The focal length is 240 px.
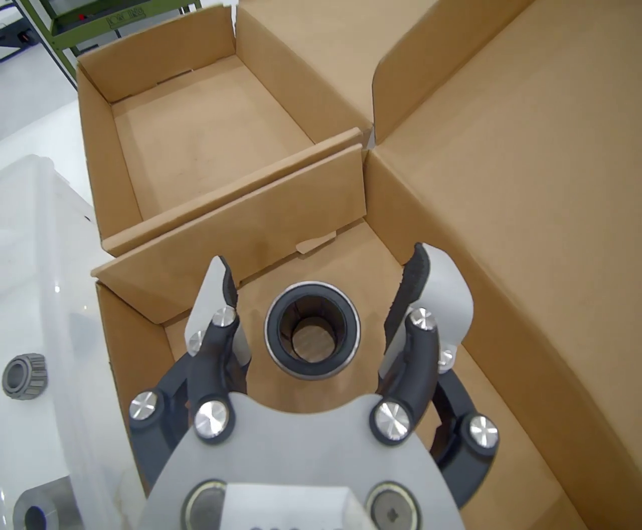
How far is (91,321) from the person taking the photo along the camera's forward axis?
0.414 ft

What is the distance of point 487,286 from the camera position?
0.423 feet

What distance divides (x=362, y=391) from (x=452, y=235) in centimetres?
12.3

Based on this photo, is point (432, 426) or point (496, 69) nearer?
point (496, 69)

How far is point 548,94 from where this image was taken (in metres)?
0.117

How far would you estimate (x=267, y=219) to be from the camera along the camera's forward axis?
176mm

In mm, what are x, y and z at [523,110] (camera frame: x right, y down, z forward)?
(118, -79, 123)

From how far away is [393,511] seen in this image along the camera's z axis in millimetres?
43

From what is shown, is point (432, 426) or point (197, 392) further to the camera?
point (432, 426)

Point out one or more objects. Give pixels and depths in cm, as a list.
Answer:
- metal sleeve (274, 329): 12.4 cm

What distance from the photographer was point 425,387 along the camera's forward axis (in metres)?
0.066

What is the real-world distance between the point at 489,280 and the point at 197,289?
0.196m

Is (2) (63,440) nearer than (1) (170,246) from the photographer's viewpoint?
Yes

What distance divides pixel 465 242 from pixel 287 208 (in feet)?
0.388

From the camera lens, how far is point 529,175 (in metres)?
0.120

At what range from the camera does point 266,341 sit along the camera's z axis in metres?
0.121

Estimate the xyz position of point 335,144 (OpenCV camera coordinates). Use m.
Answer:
(0.017, -0.082, 0.179)

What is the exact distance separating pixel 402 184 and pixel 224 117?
0.815ft
